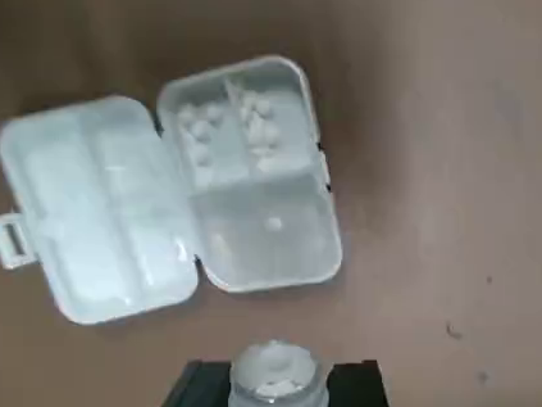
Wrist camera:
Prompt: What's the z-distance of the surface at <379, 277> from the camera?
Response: about 0.268 m

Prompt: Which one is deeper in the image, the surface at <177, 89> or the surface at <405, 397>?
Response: the surface at <405, 397>

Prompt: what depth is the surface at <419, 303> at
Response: about 0.269 m

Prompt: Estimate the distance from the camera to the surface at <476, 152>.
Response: about 0.245 m

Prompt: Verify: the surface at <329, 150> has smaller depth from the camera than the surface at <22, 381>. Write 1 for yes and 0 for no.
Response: 1

